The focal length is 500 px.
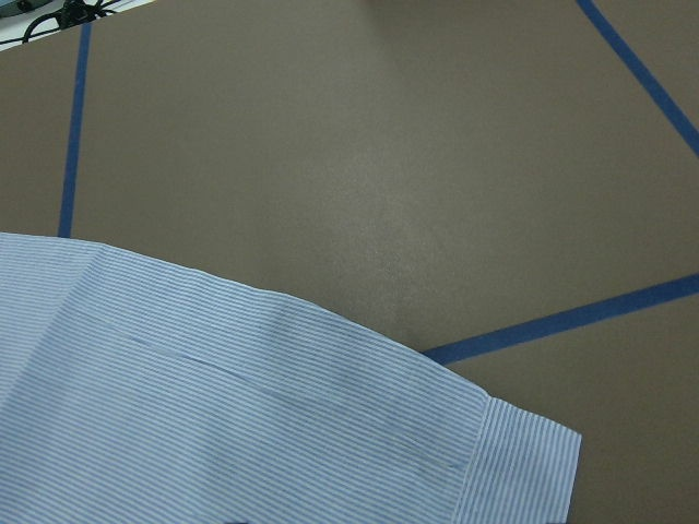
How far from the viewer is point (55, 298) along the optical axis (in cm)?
32.1

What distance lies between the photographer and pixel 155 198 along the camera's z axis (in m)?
0.348

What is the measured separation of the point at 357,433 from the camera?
249mm

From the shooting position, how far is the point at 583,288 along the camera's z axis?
262 millimetres

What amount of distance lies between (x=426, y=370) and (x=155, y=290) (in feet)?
0.565

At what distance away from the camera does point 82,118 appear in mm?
404

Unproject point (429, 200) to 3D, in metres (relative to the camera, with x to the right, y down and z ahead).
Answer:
(0.048, -0.036, 0.306)

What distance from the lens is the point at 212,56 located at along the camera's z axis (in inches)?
16.20

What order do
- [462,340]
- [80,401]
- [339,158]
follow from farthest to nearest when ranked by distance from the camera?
[339,158] > [80,401] > [462,340]

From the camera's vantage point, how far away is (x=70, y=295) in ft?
1.044

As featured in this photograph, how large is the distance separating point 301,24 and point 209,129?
0.122 m

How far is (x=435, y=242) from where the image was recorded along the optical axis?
0.955 feet

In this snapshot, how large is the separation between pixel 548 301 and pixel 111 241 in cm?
27.4

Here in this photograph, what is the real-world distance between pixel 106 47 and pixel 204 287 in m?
0.280

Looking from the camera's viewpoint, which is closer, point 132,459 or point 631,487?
point 631,487

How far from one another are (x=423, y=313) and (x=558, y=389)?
75mm

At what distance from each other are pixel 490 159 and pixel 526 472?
0.179 metres

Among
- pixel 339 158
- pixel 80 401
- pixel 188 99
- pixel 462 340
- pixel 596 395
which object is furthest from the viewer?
pixel 188 99

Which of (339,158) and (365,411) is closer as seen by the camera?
(365,411)

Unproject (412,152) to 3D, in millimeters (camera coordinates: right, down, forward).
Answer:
(40, -70, 326)

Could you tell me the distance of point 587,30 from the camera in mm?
350

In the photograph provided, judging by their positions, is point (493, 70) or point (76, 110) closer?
point (493, 70)

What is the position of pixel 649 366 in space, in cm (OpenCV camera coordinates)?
(14.1, 5.0, 23.8)
